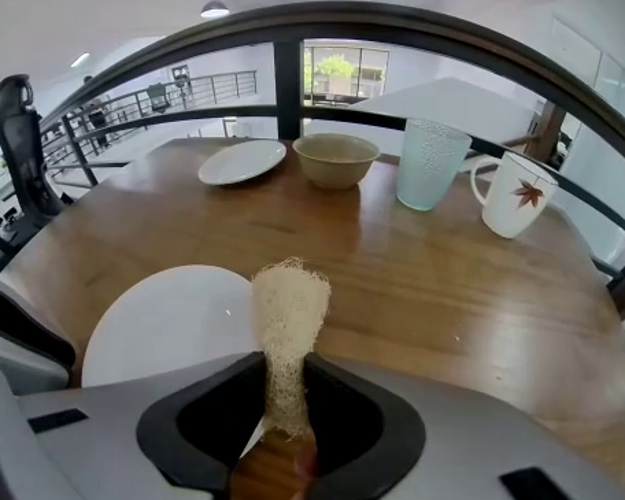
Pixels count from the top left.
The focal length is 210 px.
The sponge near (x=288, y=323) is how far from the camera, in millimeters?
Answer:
Around 105 millimeters.
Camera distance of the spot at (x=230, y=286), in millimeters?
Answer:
Around 151 millimeters.
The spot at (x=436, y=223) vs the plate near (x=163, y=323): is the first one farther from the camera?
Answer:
Yep.
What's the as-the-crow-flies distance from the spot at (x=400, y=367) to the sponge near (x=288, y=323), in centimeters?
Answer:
Around 8.6 centimeters.
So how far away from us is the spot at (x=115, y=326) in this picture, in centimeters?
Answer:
Around 11.7 centimeters.
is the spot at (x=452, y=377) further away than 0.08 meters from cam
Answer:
Yep.
